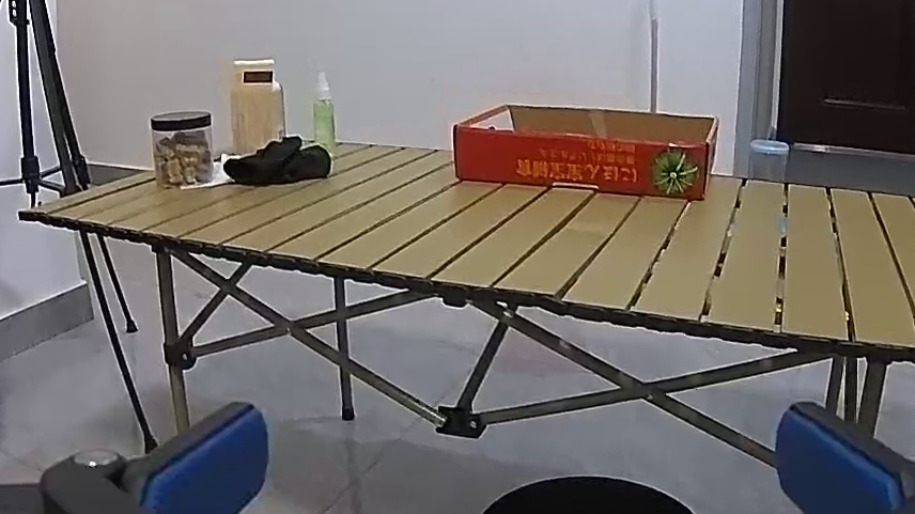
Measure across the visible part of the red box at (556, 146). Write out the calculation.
Real size: about 34.1 cm
Edges: (451, 139), (710, 158)
Size in the image = sqrt((710 - 451)^2 + (158 - 139)^2) = 260 px
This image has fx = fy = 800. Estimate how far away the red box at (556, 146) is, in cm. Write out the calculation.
Distance from the camera = focal length * real size / size in the image = 800 * 34.1 / 260 = 104.9 cm
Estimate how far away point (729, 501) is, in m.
1.181
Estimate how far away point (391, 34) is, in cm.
250.9
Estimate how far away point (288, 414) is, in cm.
143.0
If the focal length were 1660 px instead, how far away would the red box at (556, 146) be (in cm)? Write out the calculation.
Distance from the camera = focal length * real size / size in the image = 1660 * 34.1 / 260 = 217.7 cm
